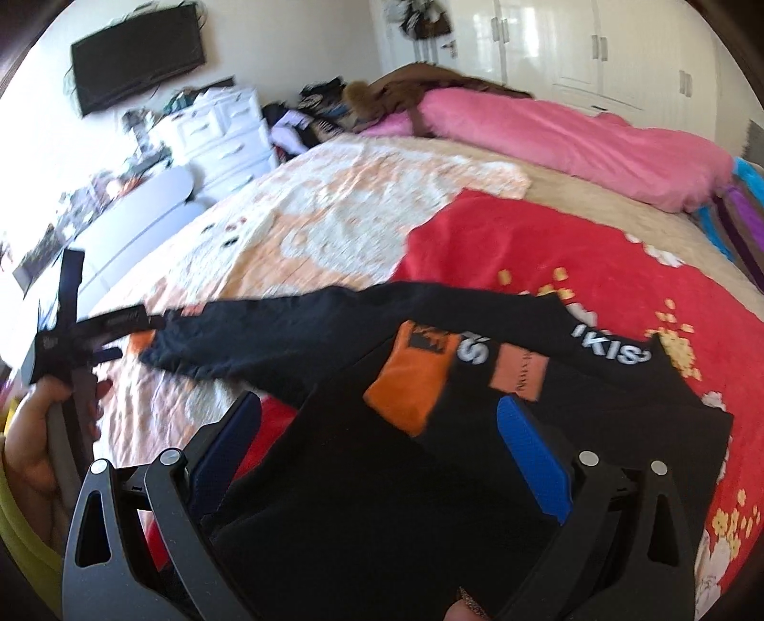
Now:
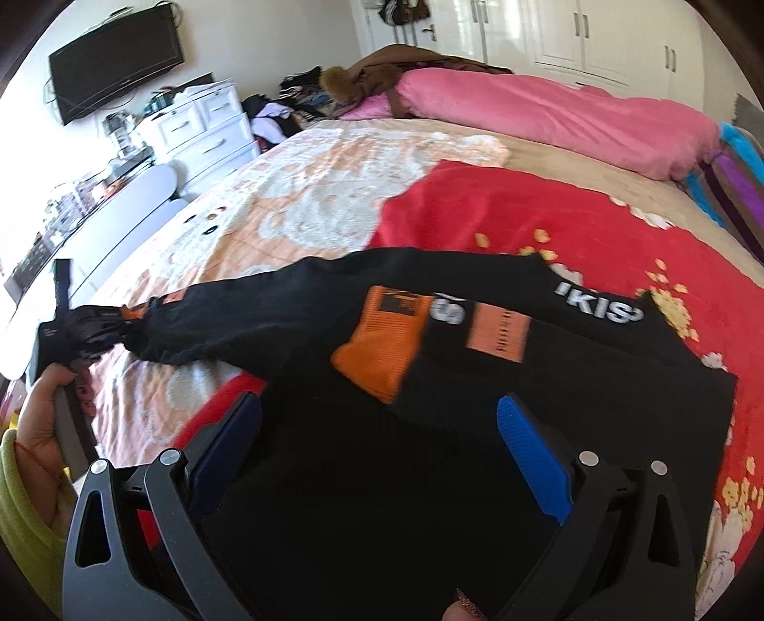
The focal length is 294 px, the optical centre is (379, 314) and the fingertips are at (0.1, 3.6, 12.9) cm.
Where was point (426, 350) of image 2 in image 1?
[452, 388]
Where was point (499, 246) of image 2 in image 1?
[521, 284]
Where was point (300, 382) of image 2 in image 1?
[330, 413]
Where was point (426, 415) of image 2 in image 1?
[451, 449]
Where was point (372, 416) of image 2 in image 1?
[400, 448]
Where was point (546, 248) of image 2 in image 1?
[564, 287]
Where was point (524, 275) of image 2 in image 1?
[543, 315]
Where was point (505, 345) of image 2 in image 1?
[524, 384]
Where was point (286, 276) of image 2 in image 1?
[311, 302]
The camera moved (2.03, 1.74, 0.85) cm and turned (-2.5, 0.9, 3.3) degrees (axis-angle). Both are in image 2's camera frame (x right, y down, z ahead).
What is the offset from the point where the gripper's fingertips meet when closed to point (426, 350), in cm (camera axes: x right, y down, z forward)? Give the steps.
Match in image 1: (452, 388)
Lens distortion: too large to triangulate
Estimated depth ≈ 20.5 cm
Right of the camera = (x − centre x) × depth / focal length = (426 − 379) × 20.5 / 294 = 3.3 cm
Down from the camera = (y − centre y) × depth / focal length = (350 − 314) × 20.5 / 294 = 2.5 cm
Offset = (right, down, depth) − fingertips = (3.3, 2.5, 20.5) − (0.1, 3.6, 12.9) = (3.2, -1.1, 7.6) cm
Between the fingers? no
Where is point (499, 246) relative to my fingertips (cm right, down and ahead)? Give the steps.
Match in image 1: (521, 284)
Lens distortion: too large to triangulate
Estimated depth ≈ 28.9 cm
Right of the camera ≈ 12.8 cm
Down from the camera ≈ -7.2 cm
Offset = (right, down, depth) − fingertips = (12.8, -7.2, 28.9) − (0.1, 3.6, 12.9) = (12.7, -10.8, 16.0) cm
Between the fingers? no
